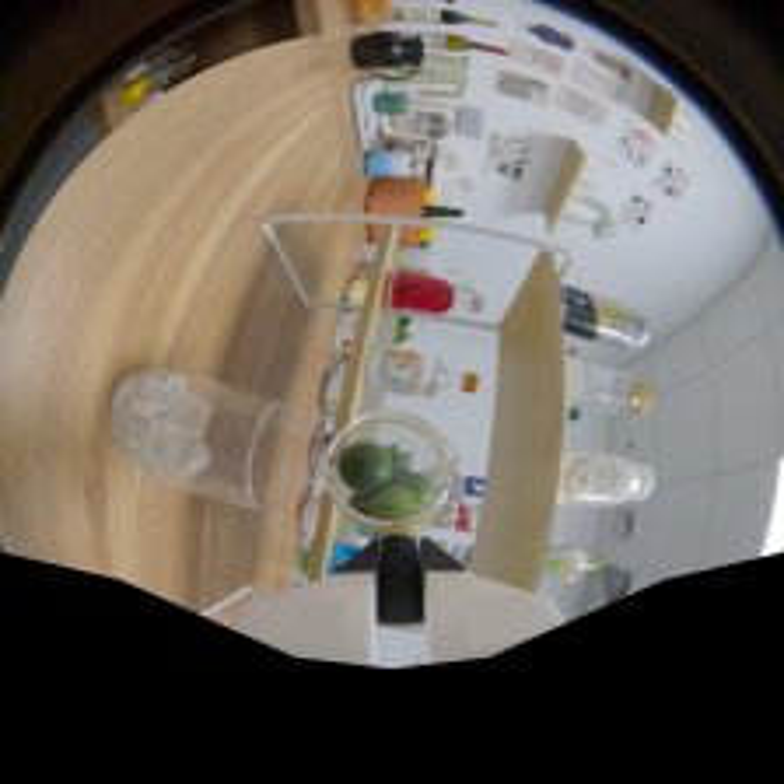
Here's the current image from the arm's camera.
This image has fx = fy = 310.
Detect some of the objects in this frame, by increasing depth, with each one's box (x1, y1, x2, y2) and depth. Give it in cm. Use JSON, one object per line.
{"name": "clear drinking glass", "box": [112, 371, 298, 511], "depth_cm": 12.8}
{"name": "clear bottle with cork", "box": [542, 546, 606, 581], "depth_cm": 20.9}
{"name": "white bottle", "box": [556, 452, 654, 508], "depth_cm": 22.0}
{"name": "clear bottle with cork", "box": [564, 354, 654, 416], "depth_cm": 24.9}
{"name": "clear bottle with cork", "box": [368, 346, 480, 399], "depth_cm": 25.3}
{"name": "dark bottle with label", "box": [560, 284, 648, 350], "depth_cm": 26.7}
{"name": "red bottle", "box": [385, 273, 455, 315], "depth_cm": 28.1}
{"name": "clear glass jar", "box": [322, 364, 346, 416], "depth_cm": 65.4}
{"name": "clear glass jar", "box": [332, 312, 360, 360], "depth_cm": 67.0}

